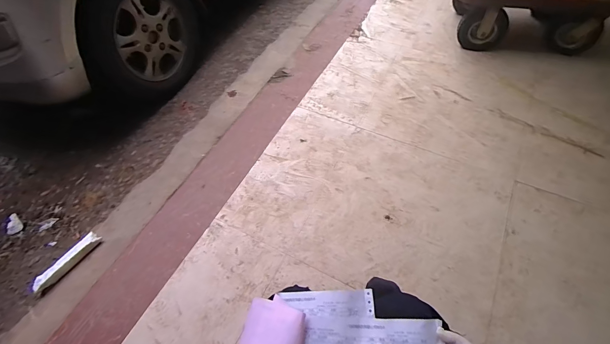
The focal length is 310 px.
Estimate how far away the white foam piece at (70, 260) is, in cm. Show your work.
Edges: (32, 291), (97, 236)
True span ≈ 27.9 cm
Span in the image = sqrt((97 - 32)^2 + (291 - 236)^2) = 85 px
Distance = focal length * true span / span in the image = 310 * 27.9 / 85 = 101.8 cm
